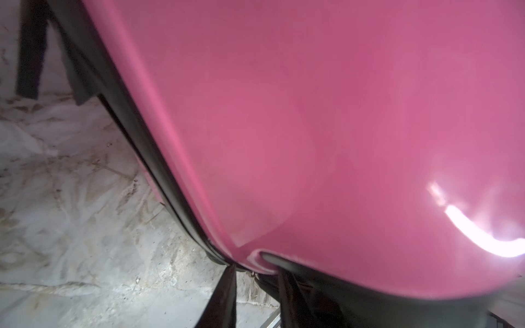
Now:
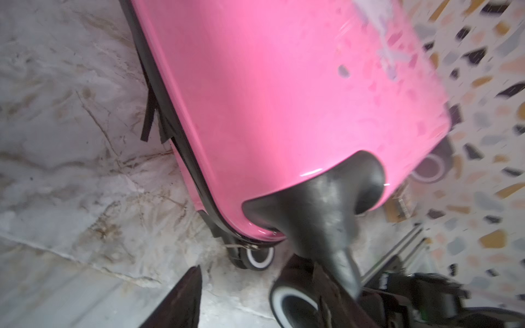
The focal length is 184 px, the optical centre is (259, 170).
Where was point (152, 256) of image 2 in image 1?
[83, 252]
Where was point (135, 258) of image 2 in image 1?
[51, 257]
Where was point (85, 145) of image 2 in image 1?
out of view
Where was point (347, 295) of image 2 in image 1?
on the gripper
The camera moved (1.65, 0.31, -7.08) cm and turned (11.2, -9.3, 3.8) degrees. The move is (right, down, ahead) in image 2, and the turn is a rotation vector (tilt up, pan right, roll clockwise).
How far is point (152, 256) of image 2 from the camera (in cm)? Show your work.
Match in image 1: (83, 252)
Lens distortion: small
Corrected for the turn = (83, 252) rotated by (-11.2, 9.3, -3.8) degrees = (124, 296)
Parallax in y = 296 - 256 = 40 px
Pixels from centre = 296 - 170 = 126 px
Depth = (focal length · move down - pixels from centre · move ahead) / parallax = (184 · 0.31 - 126 · (-7.08)) / 40 = (57.04 - (-892.08)) / 40 = 949.12 / 40 = 23.7 cm
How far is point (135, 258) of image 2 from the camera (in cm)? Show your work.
Match in image 1: (51, 257)
Lens distortion: small, but non-square pixels can throw off triangulation
Depth by eye ≈ 22.0 cm
